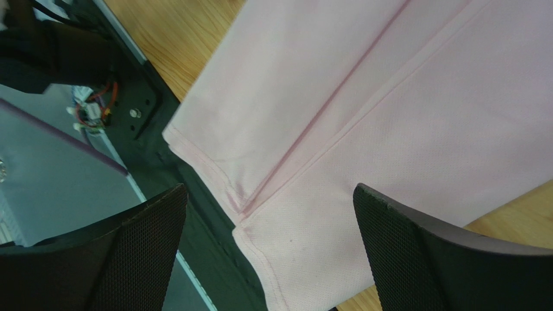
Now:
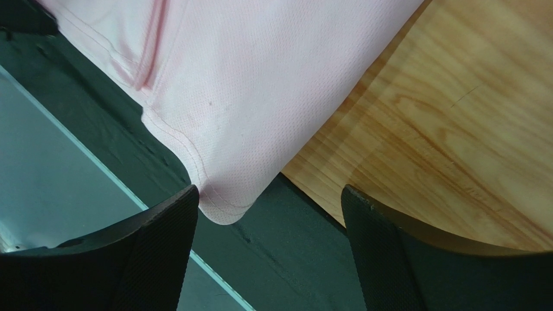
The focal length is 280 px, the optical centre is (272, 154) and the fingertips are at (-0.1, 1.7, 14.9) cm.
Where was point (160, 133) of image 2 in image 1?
[245, 248]
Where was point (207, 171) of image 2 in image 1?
[282, 290]
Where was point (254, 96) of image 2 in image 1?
[329, 252]
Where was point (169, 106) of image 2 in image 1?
[258, 232]
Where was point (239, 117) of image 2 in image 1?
[314, 263]
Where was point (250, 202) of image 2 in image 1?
out of view
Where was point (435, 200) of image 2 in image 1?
out of view
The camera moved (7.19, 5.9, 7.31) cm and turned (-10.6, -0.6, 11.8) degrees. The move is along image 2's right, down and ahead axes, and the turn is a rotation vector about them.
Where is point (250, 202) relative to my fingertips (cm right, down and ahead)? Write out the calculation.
In image 1: out of view, so can't triangulate
Depth ≈ 15.6 cm
Right of the camera = (x - centre x) * depth / focal length = (250 - 272) * 15.6 / 280 = -1.2 cm
Down from the camera = (y - centre y) * depth / focal length = (202 - 154) * 15.6 / 280 = 2.7 cm
From the fingertips = (right, down, depth) - fingertips = (-1.2, 2.7, 15.6) - (-0.1, 1.7, 14.9) = (-1.1, 1.0, 0.7) cm
Between the fingers? maybe
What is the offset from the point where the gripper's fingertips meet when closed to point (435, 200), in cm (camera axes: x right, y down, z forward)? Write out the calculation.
In image 1: out of view, so can't triangulate
Depth ≈ 13.3 cm
Right of the camera = (x - centre x) * depth / focal length = (435 - 272) * 13.3 / 280 = 7.7 cm
Down from the camera = (y - centre y) * depth / focal length = (200 - 154) * 13.3 / 280 = 2.2 cm
From the fingertips = (right, down, depth) - fingertips = (7.7, 2.2, 13.3) - (-0.1, 1.7, 14.9) = (7.8, 0.5, -1.6) cm
Between the fingers? no
